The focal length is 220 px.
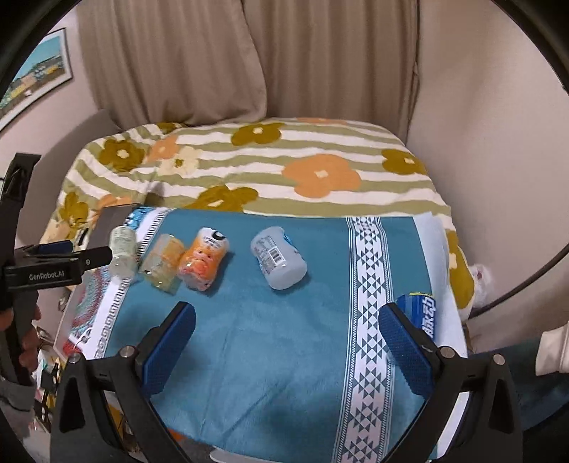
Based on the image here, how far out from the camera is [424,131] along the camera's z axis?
0.928 meters

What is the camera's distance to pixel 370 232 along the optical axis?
0.381m

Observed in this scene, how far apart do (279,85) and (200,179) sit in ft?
2.652

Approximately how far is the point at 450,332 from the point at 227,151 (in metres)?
1.040

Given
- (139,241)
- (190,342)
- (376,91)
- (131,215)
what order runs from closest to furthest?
(190,342), (139,241), (131,215), (376,91)

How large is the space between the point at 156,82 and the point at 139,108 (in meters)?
0.236

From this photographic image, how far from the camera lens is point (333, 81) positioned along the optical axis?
1.040 m

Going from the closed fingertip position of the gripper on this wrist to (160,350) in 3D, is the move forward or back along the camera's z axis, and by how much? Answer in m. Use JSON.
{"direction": "back", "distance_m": 0.060}

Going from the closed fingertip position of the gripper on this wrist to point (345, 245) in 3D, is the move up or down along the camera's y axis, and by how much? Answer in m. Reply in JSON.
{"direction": "up", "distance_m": 0.032}

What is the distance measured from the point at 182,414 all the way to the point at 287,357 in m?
0.176

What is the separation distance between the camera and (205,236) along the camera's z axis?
0.323 m

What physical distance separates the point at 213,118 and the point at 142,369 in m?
1.533

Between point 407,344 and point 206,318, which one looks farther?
point 206,318

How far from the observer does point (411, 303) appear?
0.236 meters

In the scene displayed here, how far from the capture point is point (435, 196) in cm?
63.7

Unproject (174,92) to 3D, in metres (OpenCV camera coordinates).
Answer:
(-0.747, -1.013, 1.074)

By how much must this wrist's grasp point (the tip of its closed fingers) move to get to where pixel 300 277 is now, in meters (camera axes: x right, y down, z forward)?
(0.021, 0.015, 0.186)

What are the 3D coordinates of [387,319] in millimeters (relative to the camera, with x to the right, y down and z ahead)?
(53, 40, 100)

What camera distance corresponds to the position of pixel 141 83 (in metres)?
0.930

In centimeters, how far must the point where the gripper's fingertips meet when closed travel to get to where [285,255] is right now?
16.2

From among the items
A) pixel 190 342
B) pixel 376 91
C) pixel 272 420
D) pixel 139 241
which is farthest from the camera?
pixel 376 91

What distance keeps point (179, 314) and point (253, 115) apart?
130.9 cm

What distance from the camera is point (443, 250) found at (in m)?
0.293

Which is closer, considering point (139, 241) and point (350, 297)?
point (350, 297)

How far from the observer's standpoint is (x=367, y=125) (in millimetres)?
1103

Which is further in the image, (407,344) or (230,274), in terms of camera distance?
(230,274)

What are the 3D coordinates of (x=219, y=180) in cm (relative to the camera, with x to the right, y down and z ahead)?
(-26.3, -24.7, 82.1)
